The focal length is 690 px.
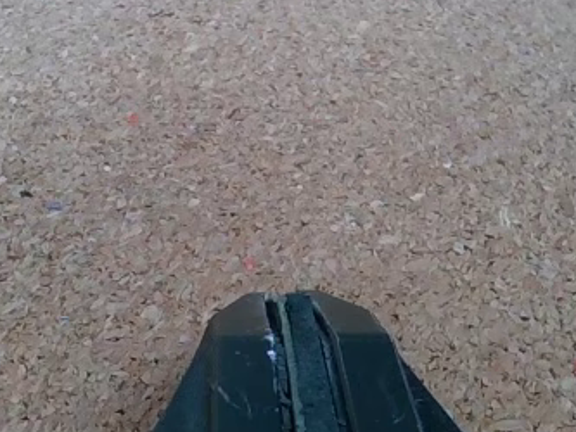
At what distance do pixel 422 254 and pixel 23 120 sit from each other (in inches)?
3.30

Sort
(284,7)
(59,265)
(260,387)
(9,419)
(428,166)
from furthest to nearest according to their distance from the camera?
(284,7), (428,166), (59,265), (9,419), (260,387)

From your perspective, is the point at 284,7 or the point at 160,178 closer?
the point at 160,178

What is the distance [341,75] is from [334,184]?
3.7 centimetres

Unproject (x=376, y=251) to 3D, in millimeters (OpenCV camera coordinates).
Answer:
(15, 6, 123)

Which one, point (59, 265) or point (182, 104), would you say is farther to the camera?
point (182, 104)

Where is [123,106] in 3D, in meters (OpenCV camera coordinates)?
(-0.035, -0.023, 0.144)

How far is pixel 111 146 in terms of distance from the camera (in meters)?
0.135

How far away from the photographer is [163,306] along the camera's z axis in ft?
0.359

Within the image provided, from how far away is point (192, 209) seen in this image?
0.411ft

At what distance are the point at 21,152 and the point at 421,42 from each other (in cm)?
9.9

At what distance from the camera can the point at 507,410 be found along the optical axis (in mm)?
103

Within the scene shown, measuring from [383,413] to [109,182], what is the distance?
0.256 ft

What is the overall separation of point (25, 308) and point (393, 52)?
10.7 centimetres

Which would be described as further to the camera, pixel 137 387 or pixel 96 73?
pixel 96 73

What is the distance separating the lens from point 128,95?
147 millimetres

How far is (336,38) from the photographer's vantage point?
0.171 m

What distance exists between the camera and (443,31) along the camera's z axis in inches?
7.01

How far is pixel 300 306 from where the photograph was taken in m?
0.093

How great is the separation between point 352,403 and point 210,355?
0.019 meters

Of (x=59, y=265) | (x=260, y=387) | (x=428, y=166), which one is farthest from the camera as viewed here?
(x=428, y=166)

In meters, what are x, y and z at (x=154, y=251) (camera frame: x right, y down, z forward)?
(-0.023, 0.006, 0.117)

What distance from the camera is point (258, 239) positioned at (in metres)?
0.122
